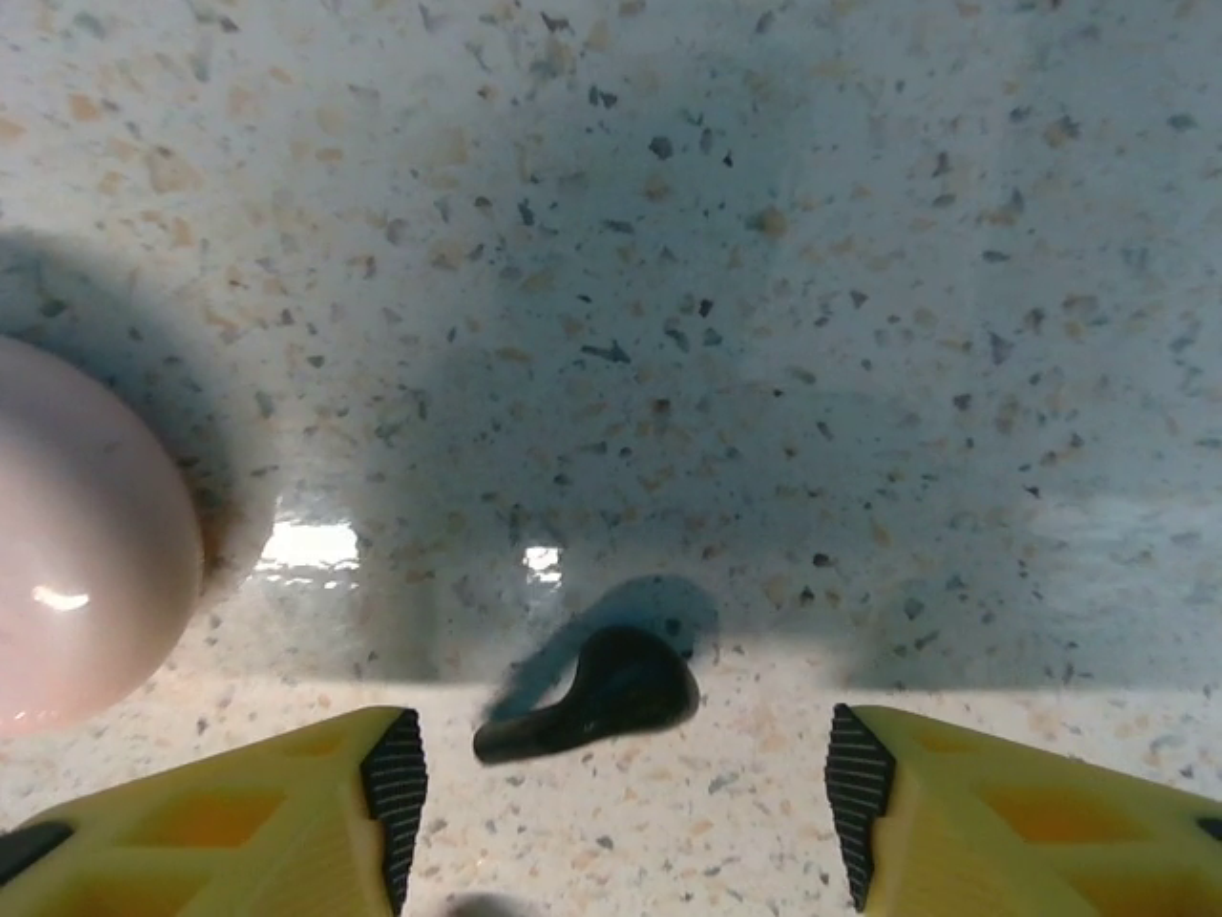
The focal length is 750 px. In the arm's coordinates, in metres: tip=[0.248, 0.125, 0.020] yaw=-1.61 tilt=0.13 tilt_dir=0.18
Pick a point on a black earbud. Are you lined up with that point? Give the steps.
Black earbud: at (596, 692)
Spot straight below the gripper: (625, 726)
Error right in the image ~ -0.004 m
Error up in the image ~ 0.005 m
Image right, in the arm's axes = (cos(yaw), sin(yaw)) = (cos(-1.61), sin(-1.61)) = (-0.039, -0.999)
Image up, in the arm's axes = (-sin(yaw), cos(yaw)) = (0.999, -0.039)
Move = error right * image right + error up * image up = -0.004 * (-0.039, -0.999) + 0.005 * (0.999, -0.039) = (0.005, 0.004) m
Goal = tip + move = (0.248, 0.125) + (0.005, 0.004) = (0.253, 0.129) m
Length of the move = sqrt(0.005**2 + 0.004**2) = 0.006 m
Lined up (within 0.02 m)? 0.006 < 0.02, so yes
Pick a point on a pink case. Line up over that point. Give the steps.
Pink case: at (77, 535)
Spot straight below the gripper: (625, 726)
Error right in the image ~ -0.056 m
Error up in the image ~ 0.032 m
Image right, in the arm's axes = (cos(yaw), sin(yaw)) = (cos(-1.61), sin(-1.61)) = (-0.039, -0.999)
Image up, in the arm's axes = (-sin(yaw), cos(yaw)) = (0.999, -0.039)
Move = error right * image right + error up * image up = -0.056 * (-0.039, -0.999) + 0.032 * (0.999, -0.039) = (0.034, 0.055) m
Goal = tip + move = (0.248, 0.125) + (0.034, 0.055) = (0.282, 0.180) m
Length of the move = sqrt(0.034**2 + 0.055**2) = 0.065 m
Lined up to begin with (within 0.02 m)? 0.065 >= 0.02, so no
